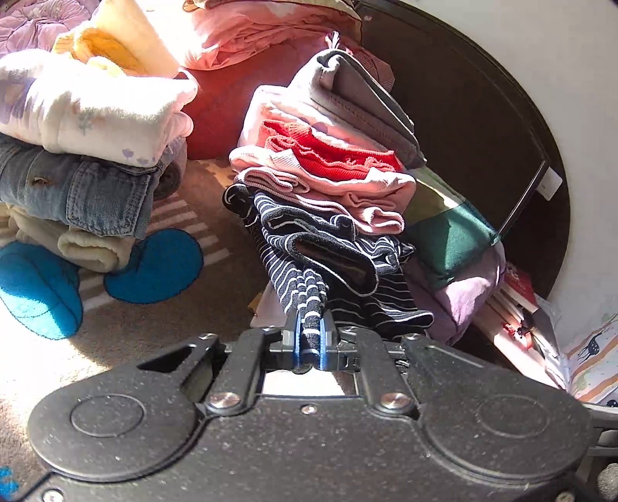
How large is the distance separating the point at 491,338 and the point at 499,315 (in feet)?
0.352

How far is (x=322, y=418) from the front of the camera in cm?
5.7

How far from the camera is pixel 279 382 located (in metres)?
0.220

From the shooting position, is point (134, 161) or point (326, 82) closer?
point (134, 161)

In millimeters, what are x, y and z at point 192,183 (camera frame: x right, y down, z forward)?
(-166, -92, 374)

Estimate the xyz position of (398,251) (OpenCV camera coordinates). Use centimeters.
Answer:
(9.2, 0.3, 29.5)

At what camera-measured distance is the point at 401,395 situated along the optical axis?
2.46 inches

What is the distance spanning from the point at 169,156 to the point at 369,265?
0.210 metres

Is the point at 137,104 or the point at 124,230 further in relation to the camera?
the point at 124,230

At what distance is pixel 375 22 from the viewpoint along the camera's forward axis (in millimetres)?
689

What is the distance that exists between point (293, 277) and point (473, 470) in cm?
16.5

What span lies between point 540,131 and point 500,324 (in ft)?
1.773

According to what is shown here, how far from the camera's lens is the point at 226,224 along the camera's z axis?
338mm

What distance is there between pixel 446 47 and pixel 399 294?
2.619ft

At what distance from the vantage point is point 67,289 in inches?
6.90

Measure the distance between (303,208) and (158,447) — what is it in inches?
10.36

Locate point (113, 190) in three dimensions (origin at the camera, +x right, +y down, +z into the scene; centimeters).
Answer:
(-15.7, -4.6, 18.8)

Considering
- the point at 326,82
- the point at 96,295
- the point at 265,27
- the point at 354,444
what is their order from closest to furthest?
the point at 354,444 → the point at 96,295 → the point at 326,82 → the point at 265,27

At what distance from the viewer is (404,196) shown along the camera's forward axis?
1.094 feet

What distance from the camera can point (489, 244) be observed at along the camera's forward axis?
50.5 cm

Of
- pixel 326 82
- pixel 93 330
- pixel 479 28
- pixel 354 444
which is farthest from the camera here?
pixel 479 28

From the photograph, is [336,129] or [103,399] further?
[336,129]

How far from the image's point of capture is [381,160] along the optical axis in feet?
1.094
